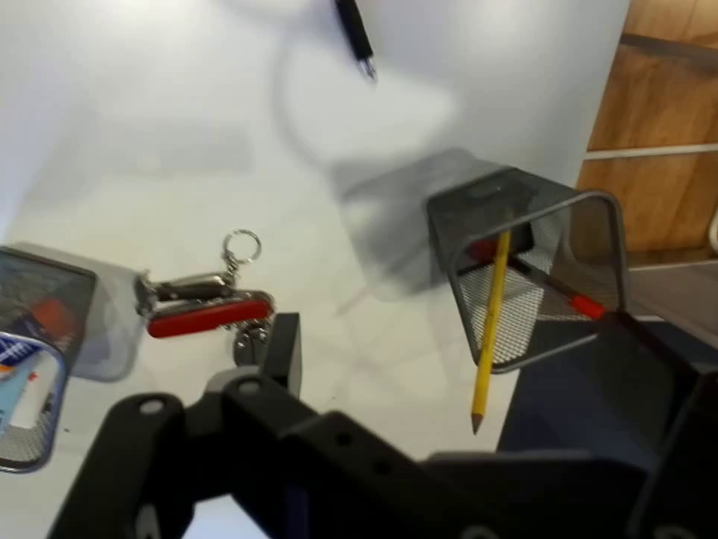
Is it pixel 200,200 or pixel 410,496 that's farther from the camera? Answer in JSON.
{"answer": "pixel 200,200"}

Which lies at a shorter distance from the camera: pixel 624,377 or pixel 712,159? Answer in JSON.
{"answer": "pixel 624,377"}

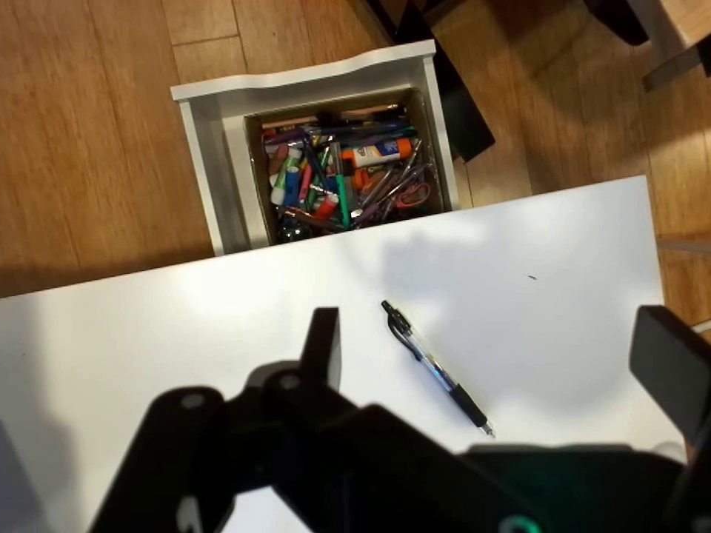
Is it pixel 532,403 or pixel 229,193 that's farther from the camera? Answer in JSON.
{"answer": "pixel 229,193"}

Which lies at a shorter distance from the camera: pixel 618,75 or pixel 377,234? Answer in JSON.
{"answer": "pixel 377,234"}

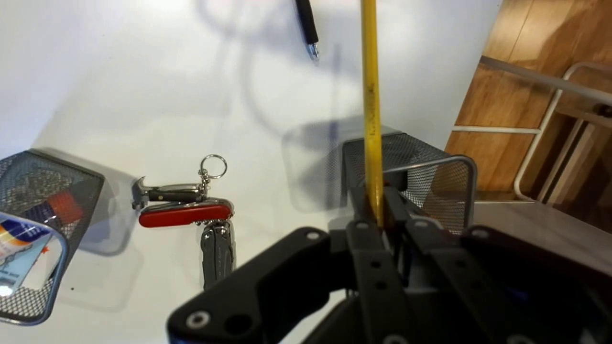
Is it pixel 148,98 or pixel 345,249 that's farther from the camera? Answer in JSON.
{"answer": "pixel 148,98"}

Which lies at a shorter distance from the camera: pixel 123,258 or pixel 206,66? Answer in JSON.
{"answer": "pixel 206,66"}

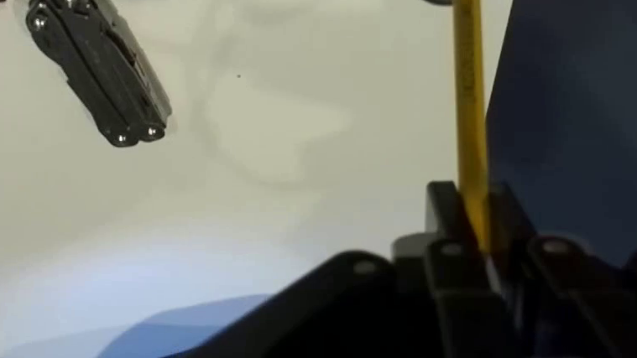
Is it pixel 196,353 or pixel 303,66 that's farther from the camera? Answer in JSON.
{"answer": "pixel 303,66"}

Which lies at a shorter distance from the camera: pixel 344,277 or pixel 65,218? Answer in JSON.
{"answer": "pixel 344,277"}

